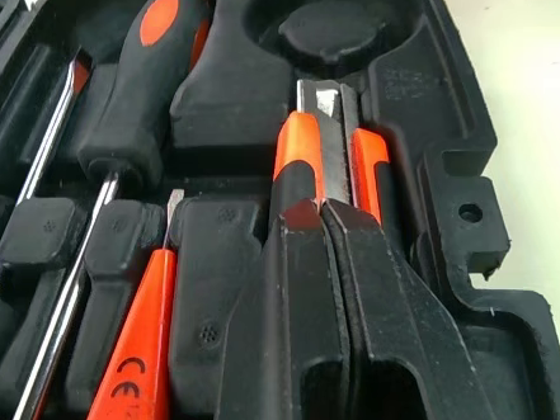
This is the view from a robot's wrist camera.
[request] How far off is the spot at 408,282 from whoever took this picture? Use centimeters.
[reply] Roughly 7.1 cm.
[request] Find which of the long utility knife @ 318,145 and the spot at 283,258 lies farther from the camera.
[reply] The long utility knife @ 318,145.
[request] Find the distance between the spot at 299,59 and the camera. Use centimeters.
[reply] The spot at 299,59 sits about 15.8 cm away.
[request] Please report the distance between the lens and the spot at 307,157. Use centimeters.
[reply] It's 12.0 cm away.
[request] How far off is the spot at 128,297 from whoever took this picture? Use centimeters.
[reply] The camera is 11.1 cm from the spot at 128,297.
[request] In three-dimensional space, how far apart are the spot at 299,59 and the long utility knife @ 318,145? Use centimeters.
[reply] My estimate is 4.6 cm.
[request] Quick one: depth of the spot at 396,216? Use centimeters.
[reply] The camera is 12.0 cm from the spot at 396,216.
